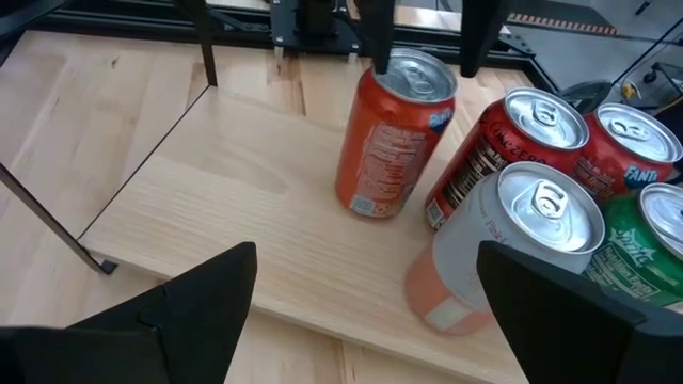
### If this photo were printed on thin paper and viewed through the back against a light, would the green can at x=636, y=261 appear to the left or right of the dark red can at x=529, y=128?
left

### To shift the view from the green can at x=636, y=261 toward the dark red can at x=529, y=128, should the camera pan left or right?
left

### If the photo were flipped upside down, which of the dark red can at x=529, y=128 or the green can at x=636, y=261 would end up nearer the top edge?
the green can

